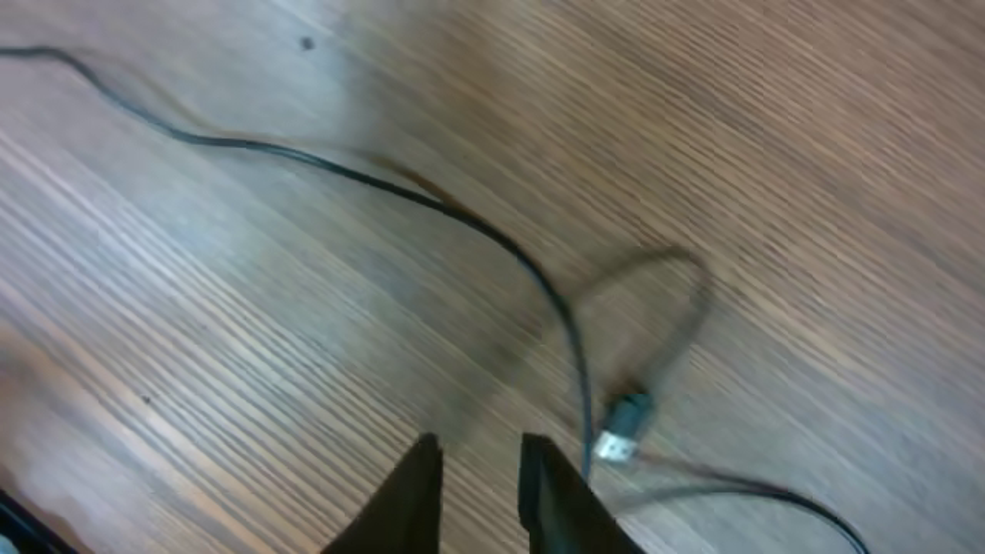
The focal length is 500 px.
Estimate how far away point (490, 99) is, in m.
0.20
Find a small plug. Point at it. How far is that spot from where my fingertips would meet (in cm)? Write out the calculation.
Where the fingertips would meet: at (486, 459), depth ≈ 9.5 cm
Small plug: at (631, 410), depth ≈ 20.5 cm
Forward = object depth − fingertip depth = 20.5 − 9.5 = 11.0 cm
Right of the fingertips ≈ 5.9 cm
Down from the fingertips ≈ 2.0 cm
Straight-line distance = √(forward² + right² + down²) = √(11.0² + 5.9² + 2.0²) = 12.6 cm
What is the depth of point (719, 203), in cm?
18.4
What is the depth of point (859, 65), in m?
0.17
